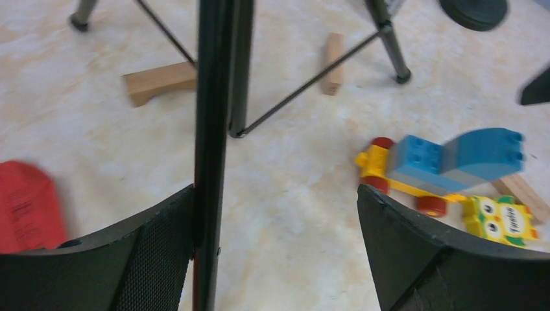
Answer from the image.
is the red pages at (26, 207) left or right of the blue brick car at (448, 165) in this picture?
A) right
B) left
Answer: B)
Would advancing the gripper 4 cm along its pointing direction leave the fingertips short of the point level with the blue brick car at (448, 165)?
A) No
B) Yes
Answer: B)
